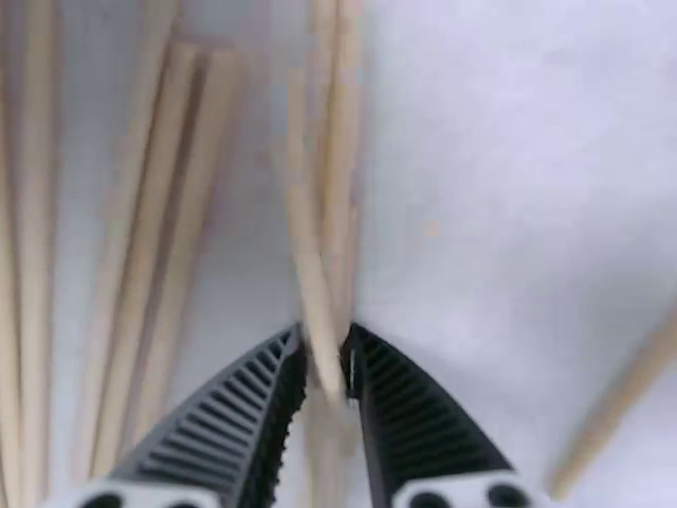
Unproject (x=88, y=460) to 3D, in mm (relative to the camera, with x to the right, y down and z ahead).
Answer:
(-70, 57, 133)

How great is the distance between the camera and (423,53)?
9.8cm

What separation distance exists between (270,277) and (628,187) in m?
0.09

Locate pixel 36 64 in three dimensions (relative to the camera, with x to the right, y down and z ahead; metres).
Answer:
(-0.063, -0.040, 0.100)

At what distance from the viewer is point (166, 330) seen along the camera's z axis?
122 mm

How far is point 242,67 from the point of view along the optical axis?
10.1cm

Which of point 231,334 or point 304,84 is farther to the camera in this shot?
point 231,334

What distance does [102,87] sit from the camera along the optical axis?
0.10 meters

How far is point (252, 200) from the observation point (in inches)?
4.37

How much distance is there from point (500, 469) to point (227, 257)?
2.94 inches

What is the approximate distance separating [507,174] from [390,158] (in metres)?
0.03

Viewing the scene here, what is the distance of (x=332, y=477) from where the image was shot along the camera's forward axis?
13.2 centimetres

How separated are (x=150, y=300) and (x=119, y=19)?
63 millimetres

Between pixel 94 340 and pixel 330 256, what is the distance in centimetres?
6.3

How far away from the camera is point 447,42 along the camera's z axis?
97 millimetres

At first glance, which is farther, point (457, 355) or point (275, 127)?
point (457, 355)

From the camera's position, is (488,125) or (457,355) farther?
(457,355)

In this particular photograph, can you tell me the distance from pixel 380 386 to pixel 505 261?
0.139 feet

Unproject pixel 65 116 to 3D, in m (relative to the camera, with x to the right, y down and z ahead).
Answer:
(-0.060, -0.030, 0.106)

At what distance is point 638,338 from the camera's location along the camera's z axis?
12.2cm

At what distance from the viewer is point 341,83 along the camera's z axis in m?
0.10
